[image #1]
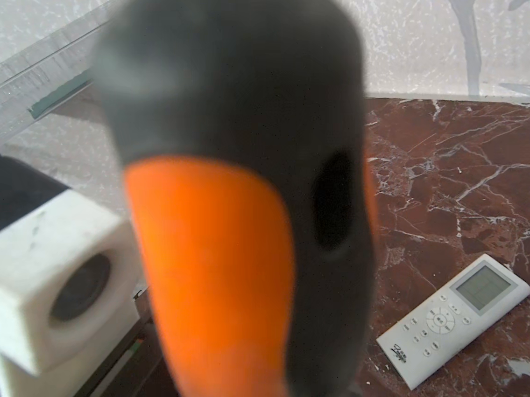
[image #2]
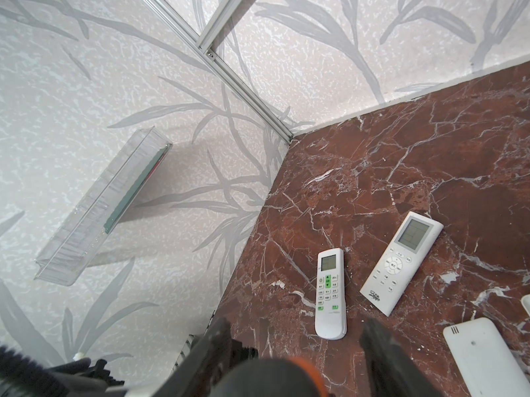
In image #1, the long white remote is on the right.
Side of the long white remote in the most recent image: right.
